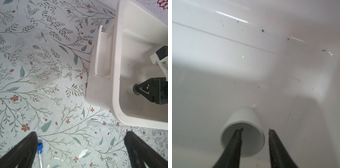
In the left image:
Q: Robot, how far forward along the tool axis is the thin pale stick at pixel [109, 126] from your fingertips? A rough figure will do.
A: About 0.17 m, forward only.
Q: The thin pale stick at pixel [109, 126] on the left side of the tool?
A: nope
